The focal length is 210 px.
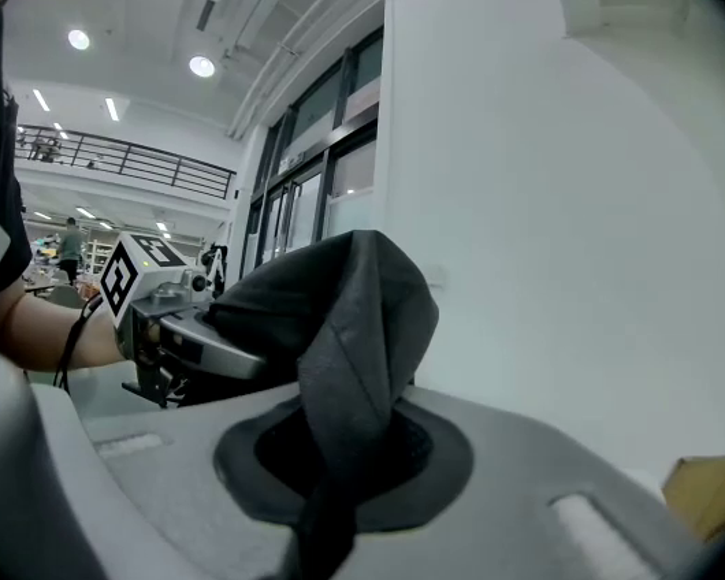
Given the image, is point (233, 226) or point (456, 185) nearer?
point (456, 185)

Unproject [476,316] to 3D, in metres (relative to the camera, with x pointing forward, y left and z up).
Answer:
(0.715, -0.417, -0.100)

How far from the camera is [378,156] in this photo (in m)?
1.036

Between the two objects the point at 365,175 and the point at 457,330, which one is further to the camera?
the point at 365,175

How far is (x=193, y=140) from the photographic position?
10.550 ft

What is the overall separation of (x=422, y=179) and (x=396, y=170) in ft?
0.587

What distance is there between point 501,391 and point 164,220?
7.268 metres

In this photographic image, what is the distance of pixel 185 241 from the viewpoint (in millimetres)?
5699

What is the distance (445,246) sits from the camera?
31.96 inches

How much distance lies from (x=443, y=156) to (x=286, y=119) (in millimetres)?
3764

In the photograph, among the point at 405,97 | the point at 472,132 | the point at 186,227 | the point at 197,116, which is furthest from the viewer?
the point at 186,227

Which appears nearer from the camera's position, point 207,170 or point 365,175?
point 365,175

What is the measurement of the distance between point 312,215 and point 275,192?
124.9cm

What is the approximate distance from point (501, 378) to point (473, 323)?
0.214 meters

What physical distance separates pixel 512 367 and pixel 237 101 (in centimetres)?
595.6

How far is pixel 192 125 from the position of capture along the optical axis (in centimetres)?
309.5

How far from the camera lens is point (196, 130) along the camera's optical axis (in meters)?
3.201

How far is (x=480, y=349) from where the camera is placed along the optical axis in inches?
27.23

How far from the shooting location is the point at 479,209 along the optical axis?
2.365ft

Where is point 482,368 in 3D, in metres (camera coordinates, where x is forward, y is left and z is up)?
(0.677, -0.429, -0.283)

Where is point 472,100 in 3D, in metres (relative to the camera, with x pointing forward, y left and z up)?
(0.702, -0.546, 0.878)

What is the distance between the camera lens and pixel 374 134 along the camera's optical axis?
1.552 meters

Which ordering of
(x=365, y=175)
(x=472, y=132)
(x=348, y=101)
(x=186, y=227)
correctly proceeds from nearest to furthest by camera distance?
(x=472, y=132) → (x=365, y=175) → (x=348, y=101) → (x=186, y=227)
